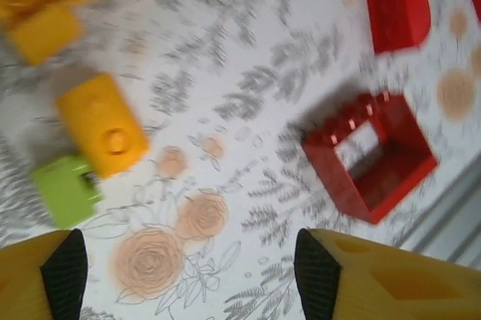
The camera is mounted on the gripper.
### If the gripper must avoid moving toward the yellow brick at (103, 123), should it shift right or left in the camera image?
right

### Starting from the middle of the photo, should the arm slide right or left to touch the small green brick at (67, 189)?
left

